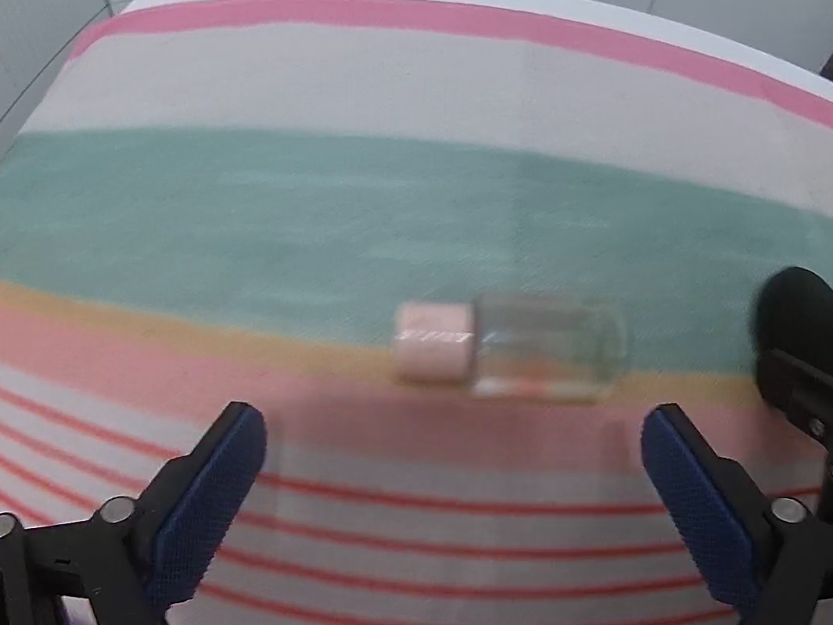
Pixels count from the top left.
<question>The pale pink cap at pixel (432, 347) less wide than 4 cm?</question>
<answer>yes</answer>
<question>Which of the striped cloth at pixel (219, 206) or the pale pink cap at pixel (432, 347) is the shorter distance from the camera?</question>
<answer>the pale pink cap</answer>
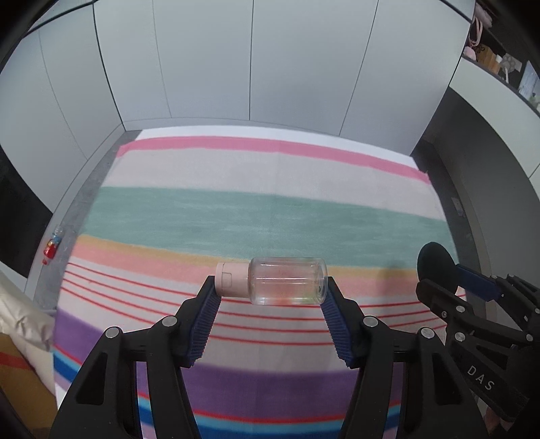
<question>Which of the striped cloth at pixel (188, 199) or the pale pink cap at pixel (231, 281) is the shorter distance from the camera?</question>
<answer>the pale pink cap</answer>
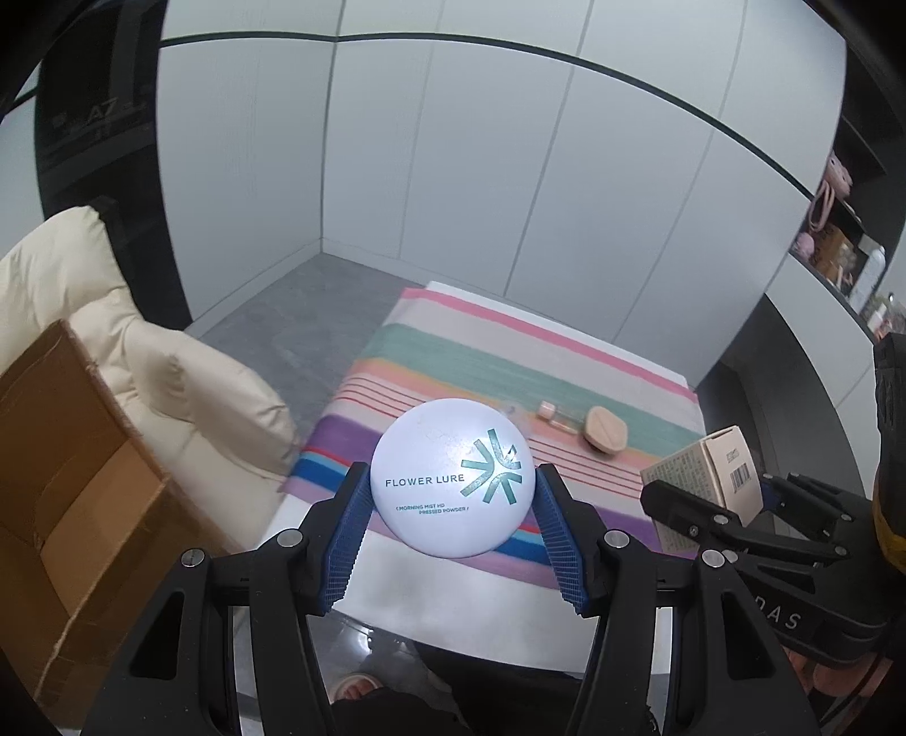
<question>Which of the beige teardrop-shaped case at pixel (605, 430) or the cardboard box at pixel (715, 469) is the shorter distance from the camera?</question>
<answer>the cardboard box</answer>
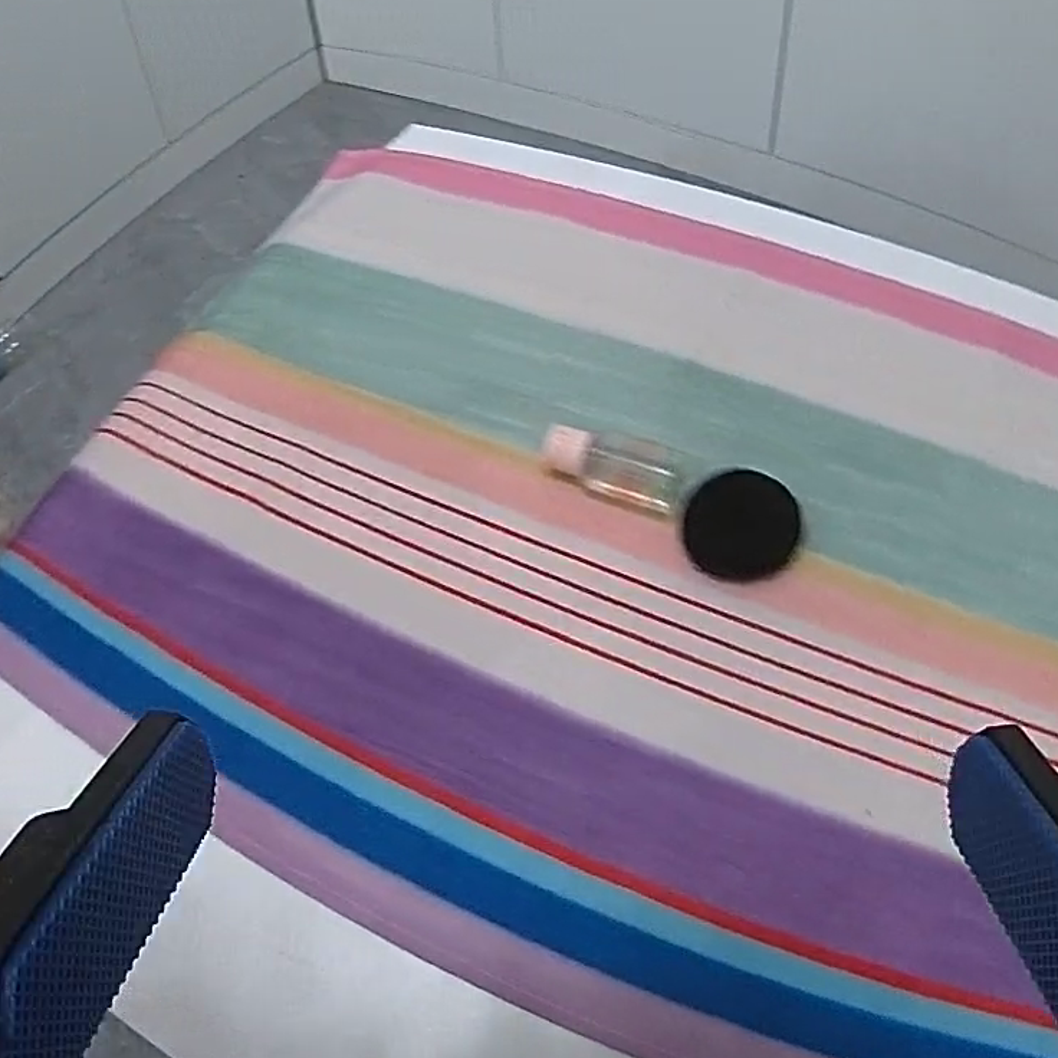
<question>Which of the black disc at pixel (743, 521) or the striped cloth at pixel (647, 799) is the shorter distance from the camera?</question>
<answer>the striped cloth</answer>
